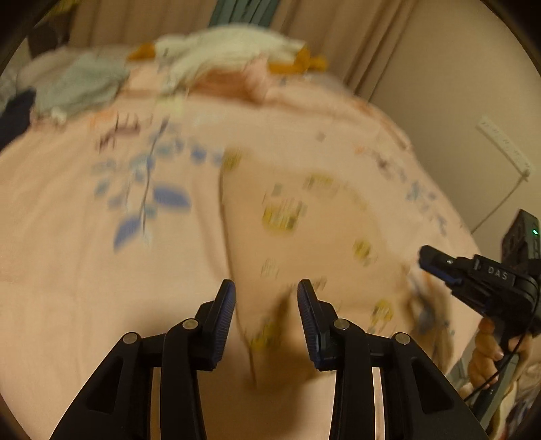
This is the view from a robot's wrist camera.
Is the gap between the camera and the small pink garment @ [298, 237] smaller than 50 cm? yes
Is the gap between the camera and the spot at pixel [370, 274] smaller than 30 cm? yes
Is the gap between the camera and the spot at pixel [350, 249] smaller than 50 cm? yes
